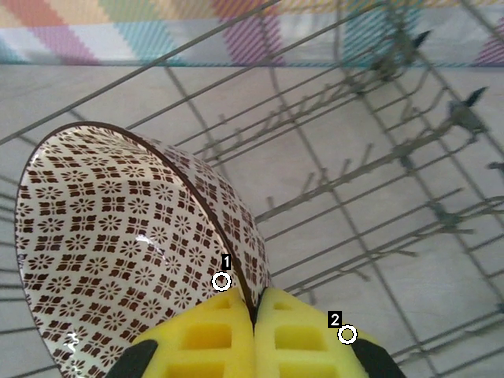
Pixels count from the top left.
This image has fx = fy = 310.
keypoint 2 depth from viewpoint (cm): 6
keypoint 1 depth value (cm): 14
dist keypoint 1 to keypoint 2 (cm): 9
